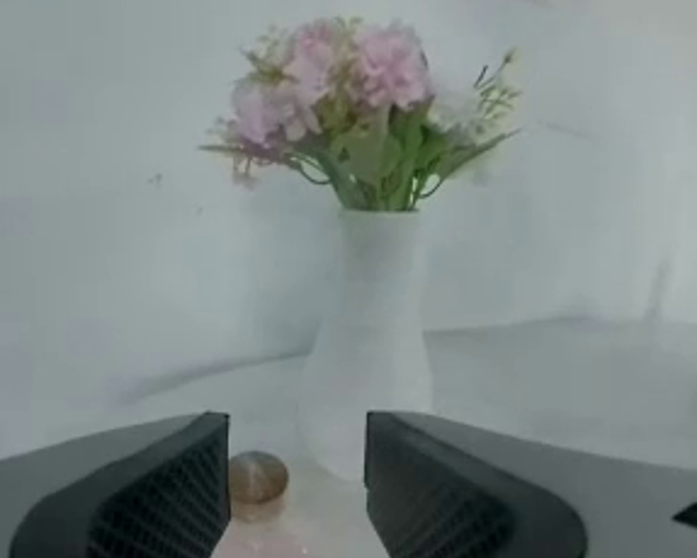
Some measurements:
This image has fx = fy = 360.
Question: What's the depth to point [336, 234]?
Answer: 19 in

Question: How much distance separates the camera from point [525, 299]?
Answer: 23 in

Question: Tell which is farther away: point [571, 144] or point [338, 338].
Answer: point [571, 144]

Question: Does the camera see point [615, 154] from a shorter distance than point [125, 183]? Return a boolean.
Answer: false

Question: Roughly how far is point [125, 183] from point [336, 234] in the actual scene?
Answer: 11 in

